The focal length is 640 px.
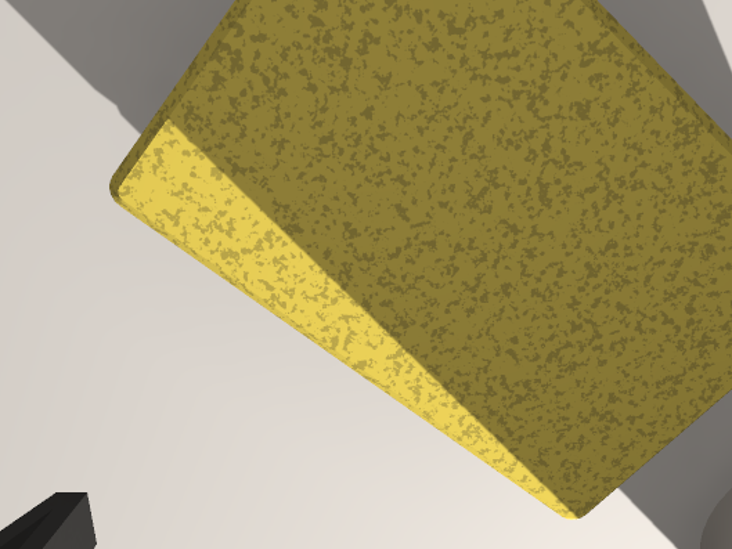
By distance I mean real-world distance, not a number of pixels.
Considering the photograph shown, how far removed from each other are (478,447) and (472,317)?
26 millimetres

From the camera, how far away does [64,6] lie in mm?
115

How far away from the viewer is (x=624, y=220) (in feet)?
0.32

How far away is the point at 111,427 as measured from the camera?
14.8 centimetres

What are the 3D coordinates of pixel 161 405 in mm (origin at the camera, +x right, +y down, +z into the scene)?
(-46, 30, 145)

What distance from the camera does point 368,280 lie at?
0.10m

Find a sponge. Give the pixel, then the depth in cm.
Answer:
(479,203), 9.6 cm

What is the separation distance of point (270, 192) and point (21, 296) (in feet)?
0.23

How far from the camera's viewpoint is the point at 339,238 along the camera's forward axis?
9.9 centimetres

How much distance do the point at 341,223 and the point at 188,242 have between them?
0.02 metres

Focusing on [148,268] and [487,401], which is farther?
[148,268]

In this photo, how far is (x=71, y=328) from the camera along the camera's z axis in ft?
0.45

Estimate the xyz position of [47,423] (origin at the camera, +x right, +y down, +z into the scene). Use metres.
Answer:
(-0.072, 0.034, 0.147)

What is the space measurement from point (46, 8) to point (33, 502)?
11.1cm

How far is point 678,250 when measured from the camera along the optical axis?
99 millimetres

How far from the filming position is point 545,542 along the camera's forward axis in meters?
0.16

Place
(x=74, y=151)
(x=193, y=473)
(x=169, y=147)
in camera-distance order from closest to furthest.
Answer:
(x=169, y=147) < (x=74, y=151) < (x=193, y=473)

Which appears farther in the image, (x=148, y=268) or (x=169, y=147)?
(x=148, y=268)
